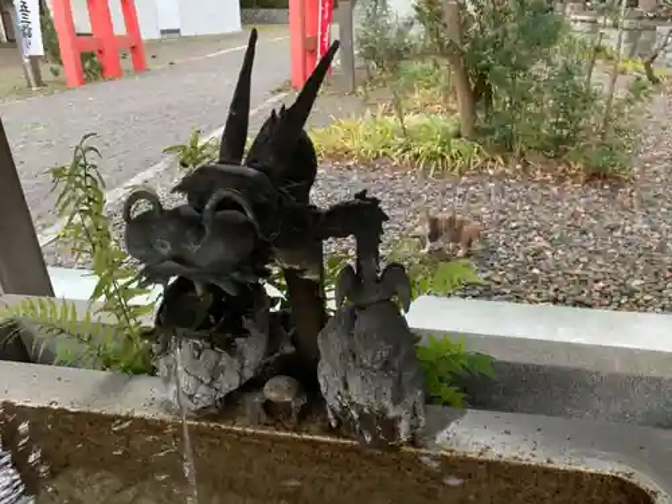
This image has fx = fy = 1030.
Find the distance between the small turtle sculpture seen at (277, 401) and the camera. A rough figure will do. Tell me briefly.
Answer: 1.5m.
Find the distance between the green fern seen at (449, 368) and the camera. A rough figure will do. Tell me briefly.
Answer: 1.6m.
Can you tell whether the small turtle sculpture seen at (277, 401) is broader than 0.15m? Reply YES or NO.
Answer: NO
